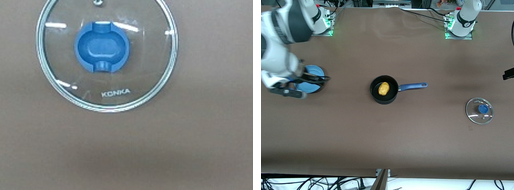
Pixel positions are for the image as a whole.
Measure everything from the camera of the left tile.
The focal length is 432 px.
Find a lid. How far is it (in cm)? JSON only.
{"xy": [107, 41], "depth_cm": 47.6}
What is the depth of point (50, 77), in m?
0.53
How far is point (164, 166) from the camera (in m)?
0.57
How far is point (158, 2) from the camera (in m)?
0.51
